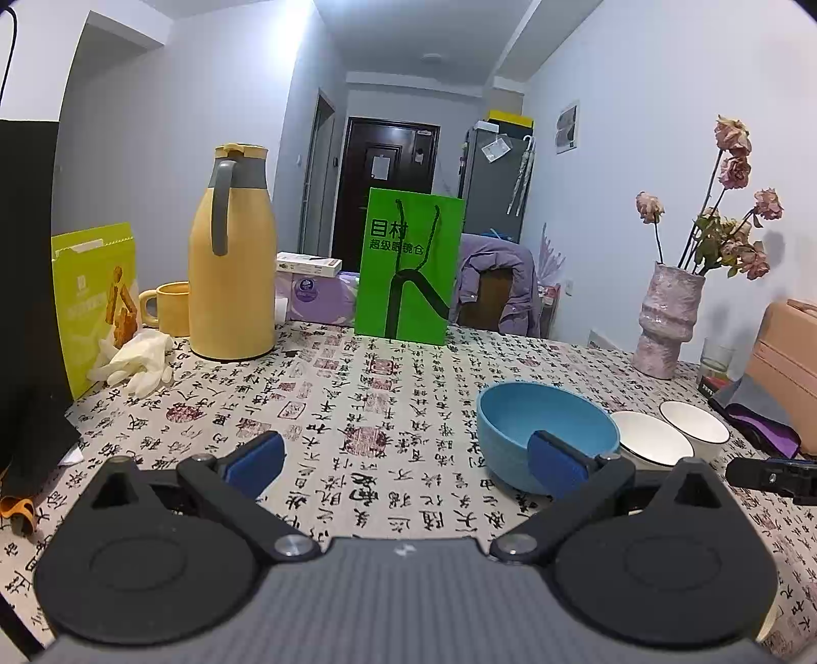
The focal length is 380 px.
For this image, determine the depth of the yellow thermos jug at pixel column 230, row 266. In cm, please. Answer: 48.2 cm
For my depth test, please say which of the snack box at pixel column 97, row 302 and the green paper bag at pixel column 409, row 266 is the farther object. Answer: The green paper bag
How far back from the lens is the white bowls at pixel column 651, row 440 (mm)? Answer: 385 mm
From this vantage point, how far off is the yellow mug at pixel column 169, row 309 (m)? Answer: 0.564 m
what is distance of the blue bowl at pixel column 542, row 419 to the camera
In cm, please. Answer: 41.4 cm
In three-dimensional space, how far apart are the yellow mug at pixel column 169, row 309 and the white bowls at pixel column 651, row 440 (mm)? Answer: 749 mm
